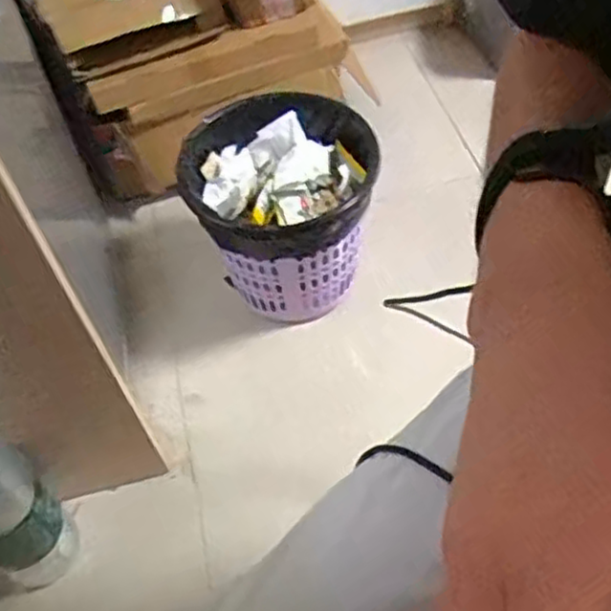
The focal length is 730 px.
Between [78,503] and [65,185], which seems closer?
[78,503]

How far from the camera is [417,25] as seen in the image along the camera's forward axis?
160.3cm

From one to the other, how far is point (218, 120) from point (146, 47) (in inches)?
9.14

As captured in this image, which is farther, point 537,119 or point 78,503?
point 78,503

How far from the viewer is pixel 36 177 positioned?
1275mm

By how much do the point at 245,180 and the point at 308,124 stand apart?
13.1 cm

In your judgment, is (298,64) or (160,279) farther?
(160,279)

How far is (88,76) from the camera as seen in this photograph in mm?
1192

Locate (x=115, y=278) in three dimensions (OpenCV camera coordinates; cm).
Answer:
(-36.7, -5.2, 139.6)

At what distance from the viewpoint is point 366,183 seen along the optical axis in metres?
1.01

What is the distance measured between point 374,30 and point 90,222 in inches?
29.95

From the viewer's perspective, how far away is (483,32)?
5.412ft

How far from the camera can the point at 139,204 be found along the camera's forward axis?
4.519 feet

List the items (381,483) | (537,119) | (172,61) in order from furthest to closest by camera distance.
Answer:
(172,61), (381,483), (537,119)

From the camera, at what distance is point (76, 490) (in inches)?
40.12

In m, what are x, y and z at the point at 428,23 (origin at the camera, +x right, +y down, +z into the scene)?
(0.277, -0.633, 1.608)

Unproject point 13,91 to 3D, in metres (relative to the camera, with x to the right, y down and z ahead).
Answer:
(-0.474, -0.348, 1.162)

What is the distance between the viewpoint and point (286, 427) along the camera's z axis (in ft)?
3.57

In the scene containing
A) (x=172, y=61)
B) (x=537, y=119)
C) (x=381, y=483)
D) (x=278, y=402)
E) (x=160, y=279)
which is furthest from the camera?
(x=160, y=279)

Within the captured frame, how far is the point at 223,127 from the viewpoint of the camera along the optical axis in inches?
43.62

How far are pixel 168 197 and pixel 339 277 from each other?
0.43 metres

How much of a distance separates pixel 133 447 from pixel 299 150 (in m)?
0.49

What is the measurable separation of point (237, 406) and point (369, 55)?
0.91 meters
